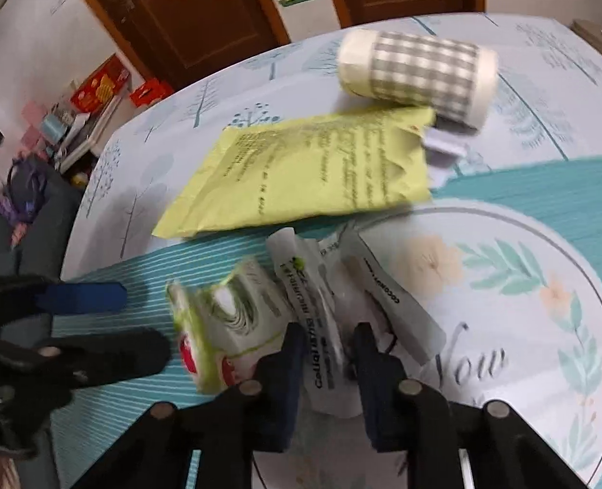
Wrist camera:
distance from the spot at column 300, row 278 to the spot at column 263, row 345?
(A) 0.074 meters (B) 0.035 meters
(B)
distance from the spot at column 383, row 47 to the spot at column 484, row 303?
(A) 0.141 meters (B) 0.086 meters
(A)
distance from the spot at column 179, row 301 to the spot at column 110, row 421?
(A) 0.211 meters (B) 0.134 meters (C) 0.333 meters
(B)
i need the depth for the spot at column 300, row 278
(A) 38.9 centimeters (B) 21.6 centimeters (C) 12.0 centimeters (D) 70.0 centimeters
(C)
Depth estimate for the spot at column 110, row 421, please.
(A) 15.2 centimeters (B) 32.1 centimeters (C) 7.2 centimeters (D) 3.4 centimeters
(A)
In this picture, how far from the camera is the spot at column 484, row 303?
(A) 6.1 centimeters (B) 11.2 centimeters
(B)
